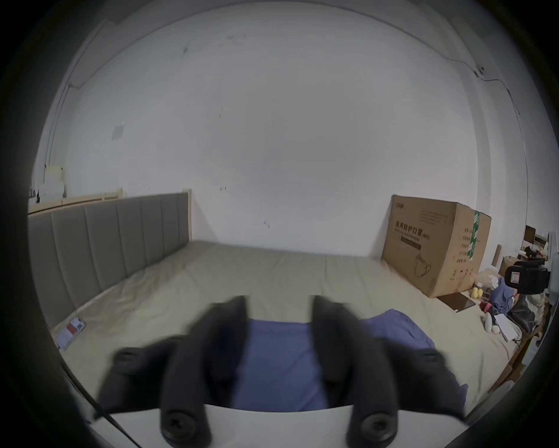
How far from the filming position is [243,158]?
1.075 meters

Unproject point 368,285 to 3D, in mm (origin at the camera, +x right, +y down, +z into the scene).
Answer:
(449, 311, 728)

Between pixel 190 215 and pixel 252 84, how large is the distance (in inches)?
43.28

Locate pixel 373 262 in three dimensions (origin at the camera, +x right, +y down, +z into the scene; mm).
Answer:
(674, 271, 1053)

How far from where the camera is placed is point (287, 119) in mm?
1006

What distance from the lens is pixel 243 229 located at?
3.845ft

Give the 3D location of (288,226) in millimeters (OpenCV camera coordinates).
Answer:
(60, 14, 1155)

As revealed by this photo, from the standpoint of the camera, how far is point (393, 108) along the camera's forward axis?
0.923 m

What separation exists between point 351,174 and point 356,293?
0.792 metres

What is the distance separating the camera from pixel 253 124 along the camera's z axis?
3.349ft

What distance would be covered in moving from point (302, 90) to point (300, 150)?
1.585ft

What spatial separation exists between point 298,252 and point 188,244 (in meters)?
0.779

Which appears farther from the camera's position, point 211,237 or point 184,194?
point 211,237

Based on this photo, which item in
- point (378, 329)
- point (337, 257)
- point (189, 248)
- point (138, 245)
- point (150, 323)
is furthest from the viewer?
point (337, 257)

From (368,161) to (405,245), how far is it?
63.8cm

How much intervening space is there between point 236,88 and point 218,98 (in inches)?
6.04

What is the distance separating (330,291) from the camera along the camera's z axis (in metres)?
0.679

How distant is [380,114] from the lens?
95.0 cm

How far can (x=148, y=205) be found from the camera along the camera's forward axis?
0.682m

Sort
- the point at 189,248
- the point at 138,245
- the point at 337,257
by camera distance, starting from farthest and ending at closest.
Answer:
the point at 337,257, the point at 189,248, the point at 138,245

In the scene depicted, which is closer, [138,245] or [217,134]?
[138,245]

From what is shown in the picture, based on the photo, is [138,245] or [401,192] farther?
[401,192]

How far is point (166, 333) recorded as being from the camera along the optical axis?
342mm
